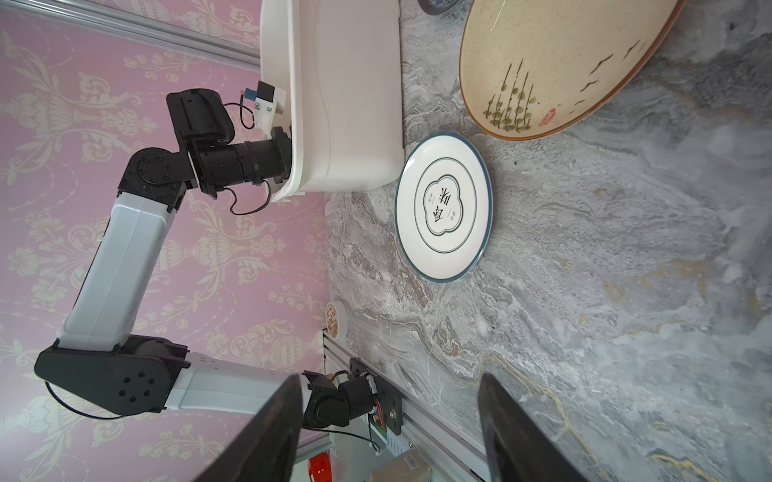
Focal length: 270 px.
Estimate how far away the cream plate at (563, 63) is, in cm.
24.0
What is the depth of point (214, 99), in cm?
39.6
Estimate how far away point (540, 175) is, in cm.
25.8
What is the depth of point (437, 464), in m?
0.400
